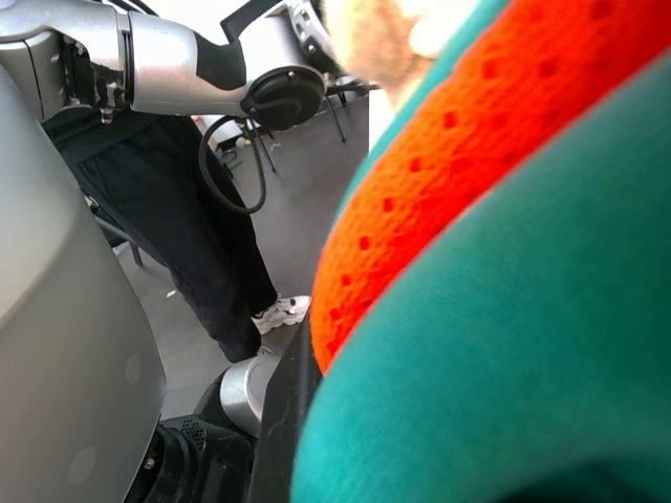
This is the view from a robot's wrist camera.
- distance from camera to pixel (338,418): 6.1 centimeters.
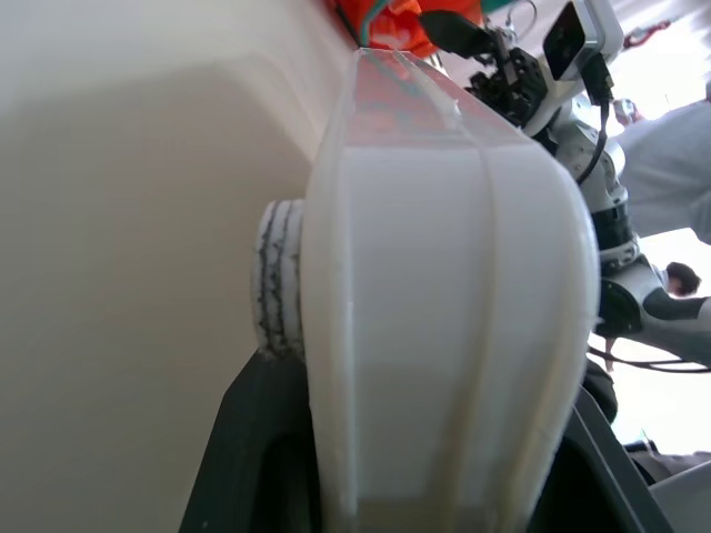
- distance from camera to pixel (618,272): 40.3 centimeters.
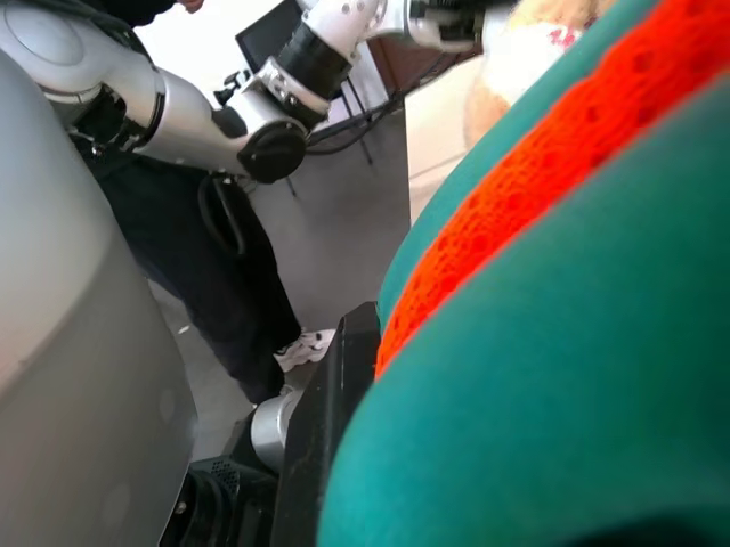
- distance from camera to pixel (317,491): 6.5 centimeters.
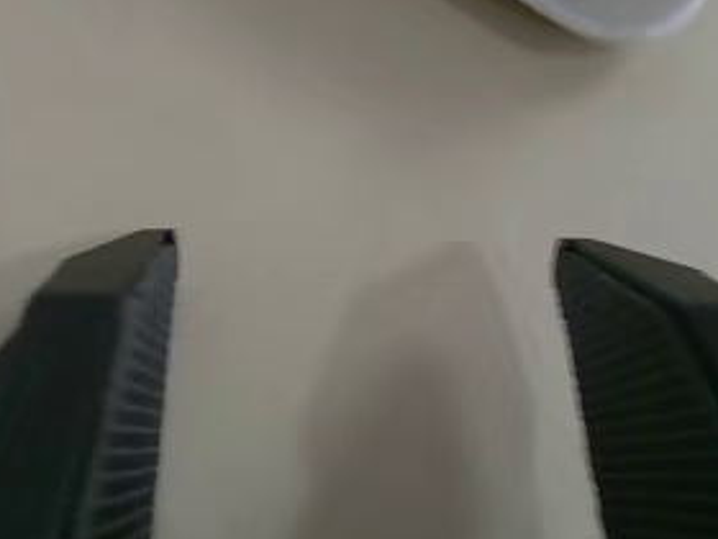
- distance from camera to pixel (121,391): 7.2 centimeters.
